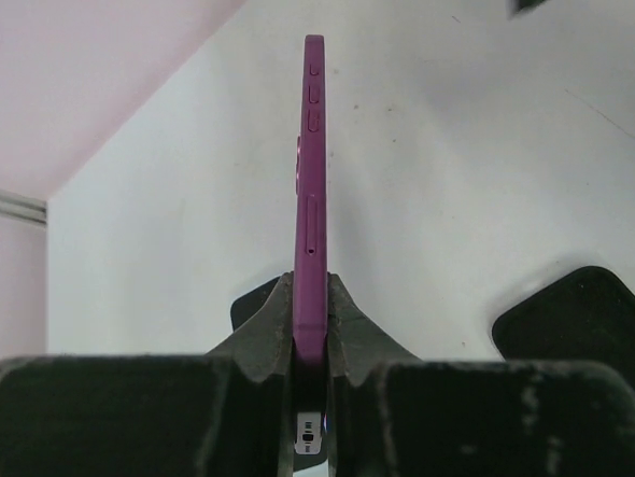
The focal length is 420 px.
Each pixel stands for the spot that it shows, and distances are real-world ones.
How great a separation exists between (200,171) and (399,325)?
0.293 metres

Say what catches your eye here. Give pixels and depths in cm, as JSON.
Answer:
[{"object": "purple phone", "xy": [312, 136], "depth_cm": 12.4}]

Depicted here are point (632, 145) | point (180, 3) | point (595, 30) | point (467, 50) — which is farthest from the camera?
point (180, 3)

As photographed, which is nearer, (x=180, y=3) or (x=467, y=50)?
(x=467, y=50)

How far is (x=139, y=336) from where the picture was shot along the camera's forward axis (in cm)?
45.4

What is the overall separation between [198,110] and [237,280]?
0.772 ft

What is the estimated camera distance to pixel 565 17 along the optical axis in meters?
0.281

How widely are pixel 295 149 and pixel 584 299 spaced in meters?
0.264

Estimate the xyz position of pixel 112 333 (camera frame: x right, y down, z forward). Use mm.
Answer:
(-236, 108, 485)

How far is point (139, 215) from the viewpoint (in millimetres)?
521

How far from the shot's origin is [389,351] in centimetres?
8.3

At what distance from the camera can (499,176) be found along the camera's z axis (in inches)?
10.99

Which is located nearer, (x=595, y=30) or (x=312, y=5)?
(x=595, y=30)

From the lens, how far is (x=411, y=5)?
1.188 feet

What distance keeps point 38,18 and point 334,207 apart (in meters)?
0.401

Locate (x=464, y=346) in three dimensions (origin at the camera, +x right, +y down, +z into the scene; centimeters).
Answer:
(9.1, 6.7, 26.3)

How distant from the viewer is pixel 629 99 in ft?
0.809

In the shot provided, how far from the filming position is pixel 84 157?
2.091 feet
